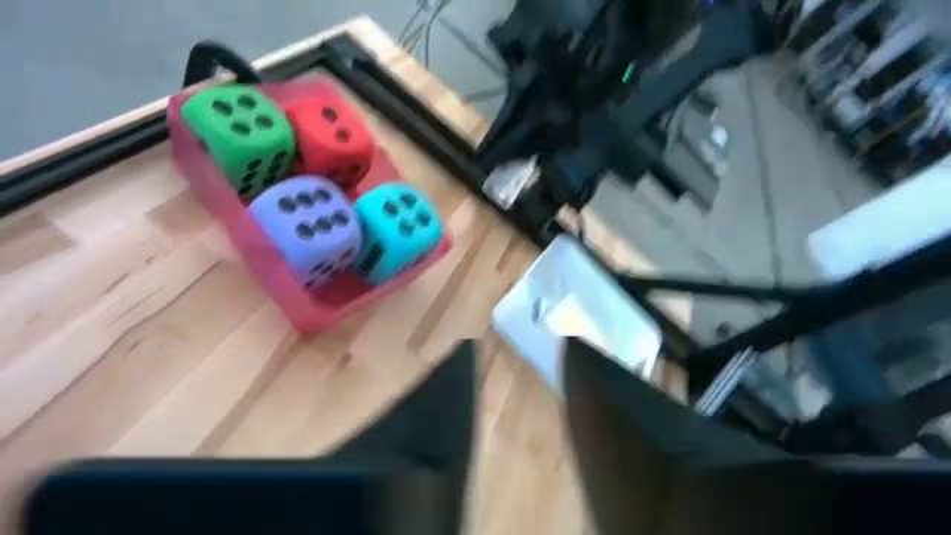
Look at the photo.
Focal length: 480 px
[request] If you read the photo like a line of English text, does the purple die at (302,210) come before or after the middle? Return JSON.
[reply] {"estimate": "before"}
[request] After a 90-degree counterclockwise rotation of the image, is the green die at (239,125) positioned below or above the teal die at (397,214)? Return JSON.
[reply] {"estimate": "below"}
